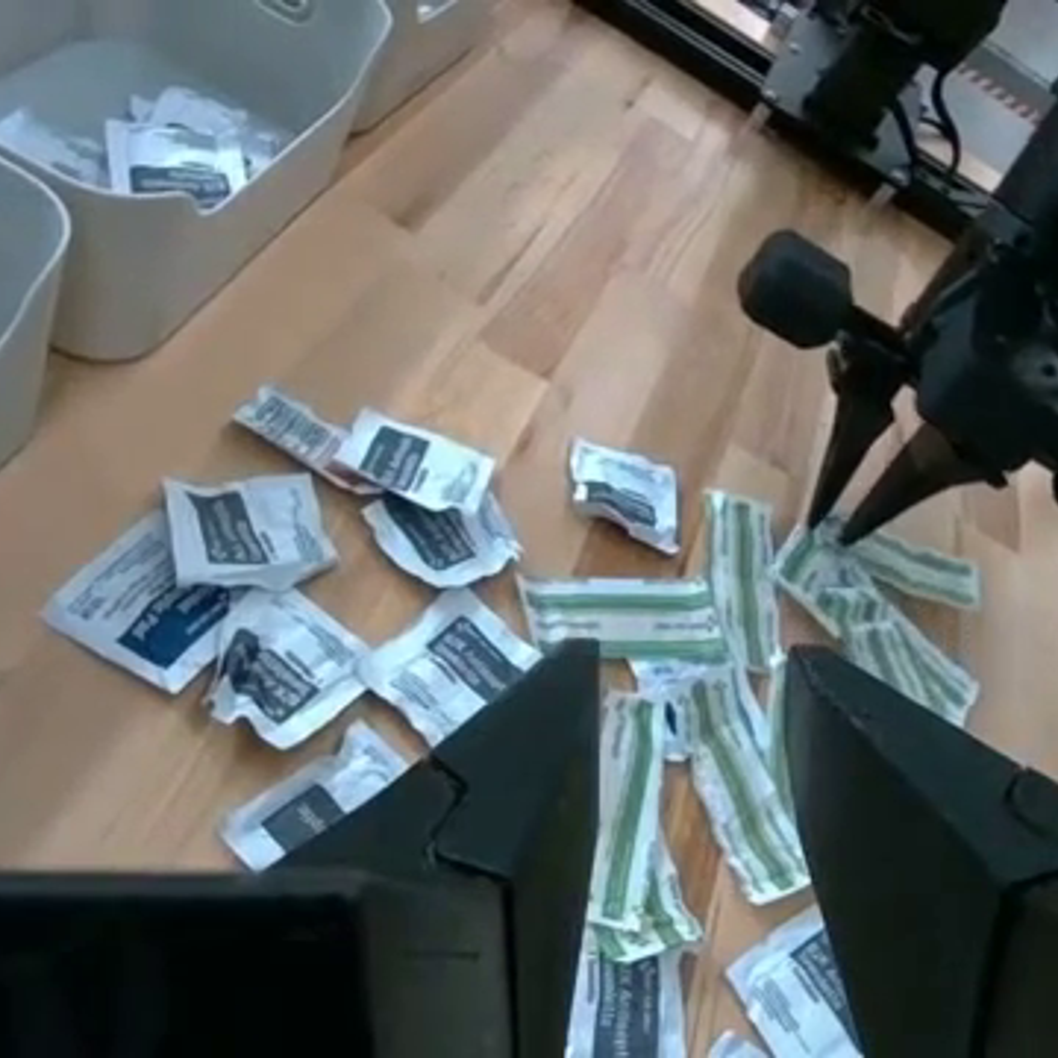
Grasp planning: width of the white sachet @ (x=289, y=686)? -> Around 1.8 inches, I'd say.
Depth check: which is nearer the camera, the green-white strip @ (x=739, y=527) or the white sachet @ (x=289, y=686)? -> The white sachet, I think.
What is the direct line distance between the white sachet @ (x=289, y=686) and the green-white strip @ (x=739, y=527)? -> The distance is about 8.4 inches.
